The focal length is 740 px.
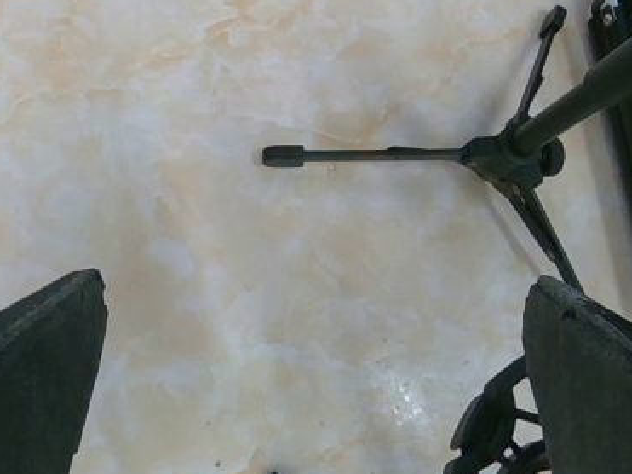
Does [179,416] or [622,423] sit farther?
[179,416]

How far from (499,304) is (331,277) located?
0.09 metres

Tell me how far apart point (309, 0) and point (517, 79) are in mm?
133

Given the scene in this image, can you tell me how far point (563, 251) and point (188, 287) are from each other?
0.20 meters

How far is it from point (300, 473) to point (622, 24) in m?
0.31

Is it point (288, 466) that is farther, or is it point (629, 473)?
point (288, 466)

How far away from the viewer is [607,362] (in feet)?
0.35

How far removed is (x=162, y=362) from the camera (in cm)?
34.9

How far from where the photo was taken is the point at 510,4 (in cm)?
45.1

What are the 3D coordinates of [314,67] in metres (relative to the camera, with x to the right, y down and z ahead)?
(-0.001, -0.095, 0.407)

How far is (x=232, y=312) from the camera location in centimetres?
36.3

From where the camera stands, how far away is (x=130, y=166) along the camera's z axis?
36.9cm

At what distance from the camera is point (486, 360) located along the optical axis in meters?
0.39

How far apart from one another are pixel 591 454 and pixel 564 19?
0.38 meters

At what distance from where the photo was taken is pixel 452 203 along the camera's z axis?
1.332 ft

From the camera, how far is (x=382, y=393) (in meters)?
0.37

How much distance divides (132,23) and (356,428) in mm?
240

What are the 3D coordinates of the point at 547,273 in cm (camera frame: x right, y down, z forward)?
(12.8, 2.0, 41.0)

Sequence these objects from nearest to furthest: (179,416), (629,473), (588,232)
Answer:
(629,473) < (179,416) < (588,232)

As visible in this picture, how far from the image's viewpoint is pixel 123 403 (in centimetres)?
34.0

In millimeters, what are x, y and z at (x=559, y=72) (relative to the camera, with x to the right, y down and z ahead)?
(149, -101, 447)

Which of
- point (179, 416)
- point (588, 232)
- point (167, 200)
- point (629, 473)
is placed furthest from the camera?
point (588, 232)

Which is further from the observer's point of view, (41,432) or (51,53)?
(51,53)
